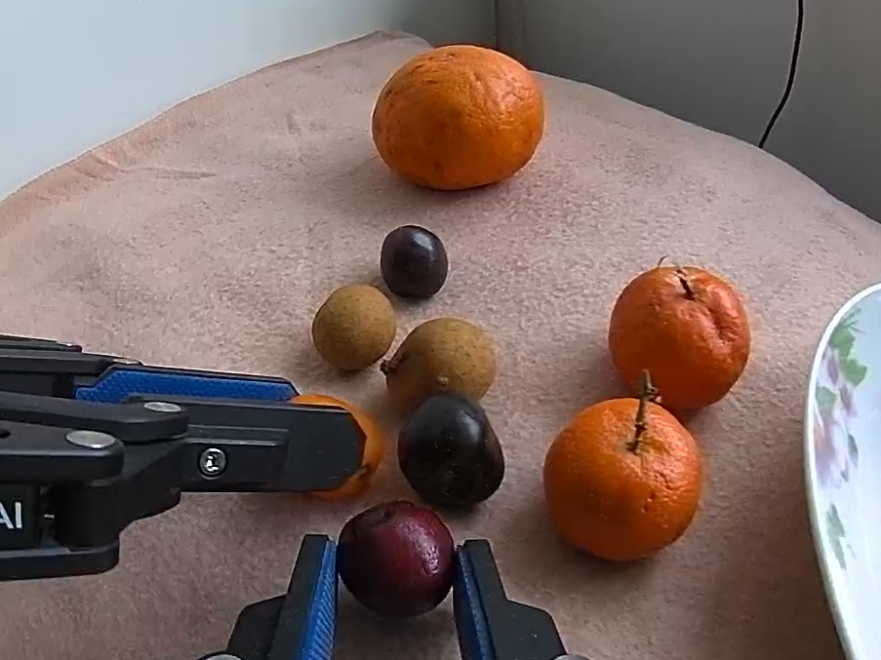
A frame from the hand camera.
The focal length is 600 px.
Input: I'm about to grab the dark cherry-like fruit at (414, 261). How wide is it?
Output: 0.9 inches
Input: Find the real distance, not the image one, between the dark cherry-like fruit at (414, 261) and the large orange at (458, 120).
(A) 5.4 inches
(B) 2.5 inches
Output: B
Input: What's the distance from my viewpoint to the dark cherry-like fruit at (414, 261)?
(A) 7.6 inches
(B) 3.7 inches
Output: A
